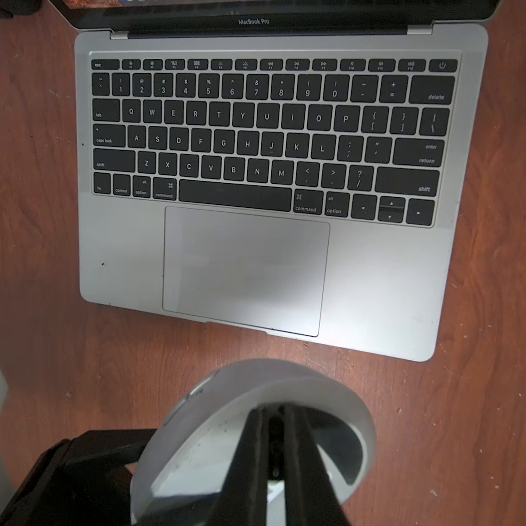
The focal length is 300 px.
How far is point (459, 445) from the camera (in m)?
0.236
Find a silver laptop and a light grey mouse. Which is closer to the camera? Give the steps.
Silver laptop: at (245, 268), depth ≈ 24.1 cm
Light grey mouse: at (326, 386), depth ≈ 10.6 cm
Compare the depths: 10.6 < 24.1
Closer: light grey mouse
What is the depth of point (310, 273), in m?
0.232
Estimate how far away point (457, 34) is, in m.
0.194
